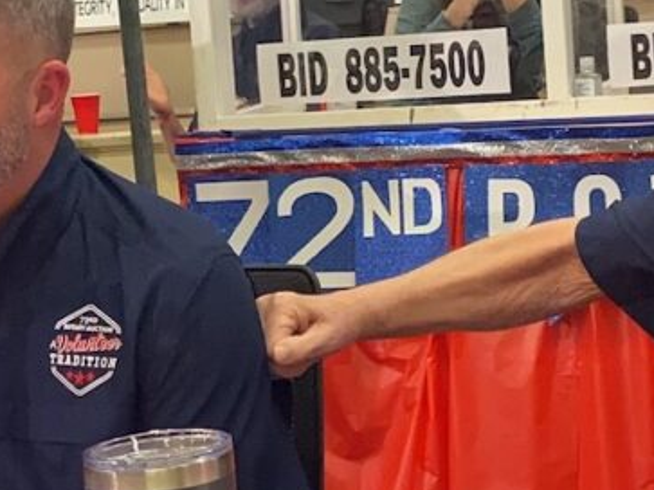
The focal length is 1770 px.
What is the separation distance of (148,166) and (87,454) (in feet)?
7.26

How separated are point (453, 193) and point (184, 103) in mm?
2338

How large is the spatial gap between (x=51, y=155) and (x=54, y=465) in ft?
1.19

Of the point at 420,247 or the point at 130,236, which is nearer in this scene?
the point at 130,236

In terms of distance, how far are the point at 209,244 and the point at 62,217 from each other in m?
0.17

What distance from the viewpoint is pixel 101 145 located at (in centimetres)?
537

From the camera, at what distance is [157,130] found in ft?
17.1

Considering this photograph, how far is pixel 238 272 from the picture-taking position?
199 centimetres

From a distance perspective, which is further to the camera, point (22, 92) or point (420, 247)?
point (420, 247)

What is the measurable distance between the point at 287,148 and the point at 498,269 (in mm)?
1495

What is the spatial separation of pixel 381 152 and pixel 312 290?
1.41 m

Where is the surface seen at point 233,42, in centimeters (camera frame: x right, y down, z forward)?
(-20, -44, 386)

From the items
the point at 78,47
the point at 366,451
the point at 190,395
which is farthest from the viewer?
the point at 78,47

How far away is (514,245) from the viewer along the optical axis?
2127 millimetres

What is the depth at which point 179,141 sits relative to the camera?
367 cm

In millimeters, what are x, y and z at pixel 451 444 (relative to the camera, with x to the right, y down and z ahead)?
(232, 370, 3298)

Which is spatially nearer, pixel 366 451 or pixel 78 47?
pixel 366 451

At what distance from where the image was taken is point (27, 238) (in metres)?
2.00

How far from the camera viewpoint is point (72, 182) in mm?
2043

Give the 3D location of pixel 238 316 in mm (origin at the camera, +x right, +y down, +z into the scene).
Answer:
(-96, 78, 1955)

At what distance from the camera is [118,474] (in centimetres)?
129

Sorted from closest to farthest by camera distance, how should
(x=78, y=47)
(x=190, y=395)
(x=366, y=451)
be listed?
1. (x=190, y=395)
2. (x=366, y=451)
3. (x=78, y=47)

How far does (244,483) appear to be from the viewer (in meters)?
1.87
